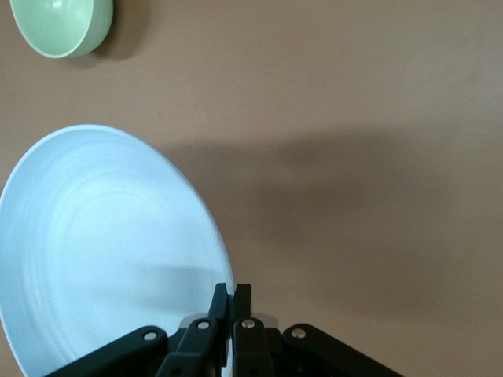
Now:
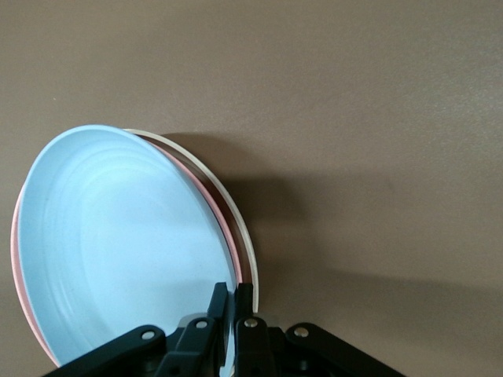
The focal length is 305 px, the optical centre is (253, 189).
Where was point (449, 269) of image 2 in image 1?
[237, 232]
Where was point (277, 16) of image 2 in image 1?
[166, 118]
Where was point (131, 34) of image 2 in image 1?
[99, 115]
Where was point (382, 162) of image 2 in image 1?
[211, 187]
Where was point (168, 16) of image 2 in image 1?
[116, 110]
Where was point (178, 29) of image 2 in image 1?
[122, 117]
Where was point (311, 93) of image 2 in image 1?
[182, 155]
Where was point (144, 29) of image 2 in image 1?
[105, 114]
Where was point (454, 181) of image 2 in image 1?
[236, 196]
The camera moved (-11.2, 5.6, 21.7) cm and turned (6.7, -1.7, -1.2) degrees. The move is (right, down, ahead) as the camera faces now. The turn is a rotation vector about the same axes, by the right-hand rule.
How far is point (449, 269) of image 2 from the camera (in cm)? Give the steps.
Same point in image 1: (237, 232)
Lens distortion: small
With the camera's turn undone = (237, 232) rotated by (-6.7, 1.7, 1.2) degrees = (245, 269)
Shift in x = 245 − 449 = -204 px
Pixels from centre = 245 − 253 = -8 px
Depth = (focal length × move right − pixels from centre × move ahead) / shift = (305 × (-11.2) − (-8) × 21.7) / (-204) = (-3416 − (-173.6)) / (-204) = -3242.4 / (-204) = 15.9 cm
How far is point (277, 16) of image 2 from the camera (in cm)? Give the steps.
Same point in image 1: (166, 118)
Lens distortion: small
With the camera's turn undone = (166, 118) rotated by (-6.7, 1.7, 1.2) degrees = (178, 154)
Shift in y = 154 − 16 = 138 px
Pixels from centre = 154 − 189 = -35 px
Depth = (focal length × move down − pixels from centre × move ahead) / shift = (305 × 5.6 − (-35) × 21.7) / 138 = (1708 − (-759.5)) / 138 = 2467.5 / 138 = 17.9 cm
